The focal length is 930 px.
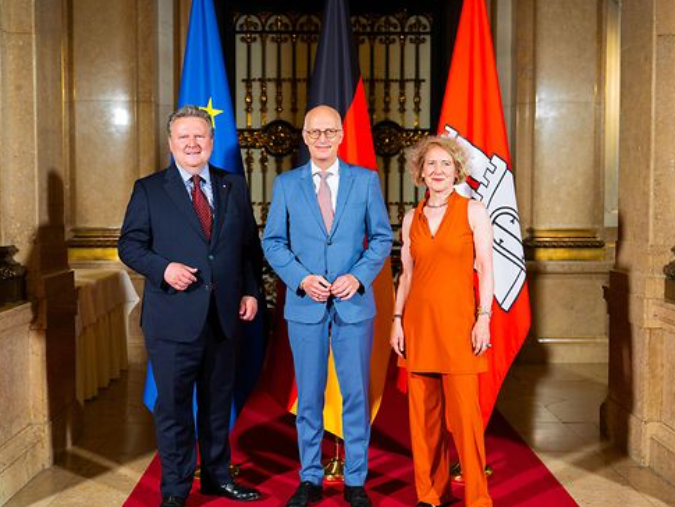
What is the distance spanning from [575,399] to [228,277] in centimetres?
405

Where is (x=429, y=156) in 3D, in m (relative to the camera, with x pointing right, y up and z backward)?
(0.42, 0.44, -4.23)

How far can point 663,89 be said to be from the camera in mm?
5281

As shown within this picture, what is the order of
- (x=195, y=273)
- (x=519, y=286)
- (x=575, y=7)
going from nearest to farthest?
(x=195, y=273)
(x=519, y=286)
(x=575, y=7)

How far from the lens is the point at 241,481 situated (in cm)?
499

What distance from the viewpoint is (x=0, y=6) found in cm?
519

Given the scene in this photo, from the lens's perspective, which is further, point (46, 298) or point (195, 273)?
point (46, 298)

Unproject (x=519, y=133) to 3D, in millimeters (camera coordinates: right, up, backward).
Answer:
(1811, 1195, -9201)

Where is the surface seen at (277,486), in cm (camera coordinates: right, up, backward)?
(-32, -123, -488)

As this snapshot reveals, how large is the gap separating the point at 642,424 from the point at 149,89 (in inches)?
231

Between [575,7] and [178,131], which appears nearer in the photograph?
[178,131]

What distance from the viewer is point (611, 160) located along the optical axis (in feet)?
31.7

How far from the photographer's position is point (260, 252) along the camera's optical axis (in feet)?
14.9

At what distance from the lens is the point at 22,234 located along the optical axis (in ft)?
17.3

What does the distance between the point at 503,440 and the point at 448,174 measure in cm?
242

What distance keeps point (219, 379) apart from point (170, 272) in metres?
0.64

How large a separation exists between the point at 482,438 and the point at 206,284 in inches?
56.9

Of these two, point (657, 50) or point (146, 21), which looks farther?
point (146, 21)

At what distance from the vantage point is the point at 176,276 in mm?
4124

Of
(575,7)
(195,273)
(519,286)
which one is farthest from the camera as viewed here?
(575,7)

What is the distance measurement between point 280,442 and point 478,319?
2.23m

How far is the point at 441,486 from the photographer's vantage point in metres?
4.46

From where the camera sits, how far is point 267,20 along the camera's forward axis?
33.0ft
